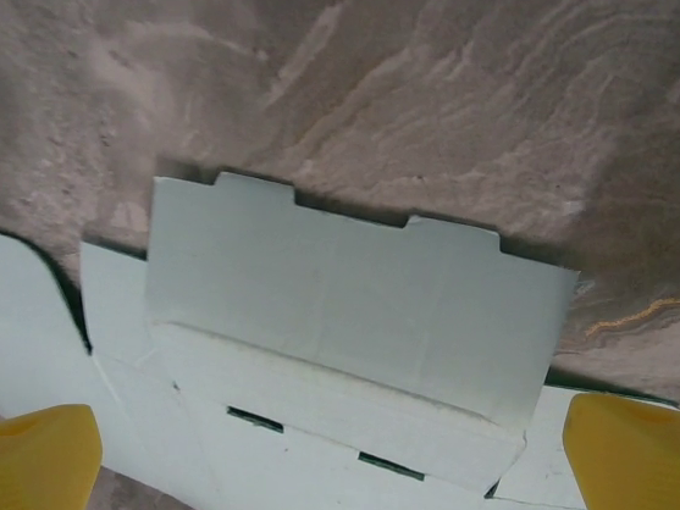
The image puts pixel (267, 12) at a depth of 8.3 cm.
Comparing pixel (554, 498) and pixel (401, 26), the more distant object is pixel (554, 498).
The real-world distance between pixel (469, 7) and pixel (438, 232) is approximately 4.5 cm.
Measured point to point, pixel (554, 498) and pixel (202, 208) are 14.0 cm apart.
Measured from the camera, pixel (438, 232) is 10.3 cm away.
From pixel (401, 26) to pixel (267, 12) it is 2.4 cm.
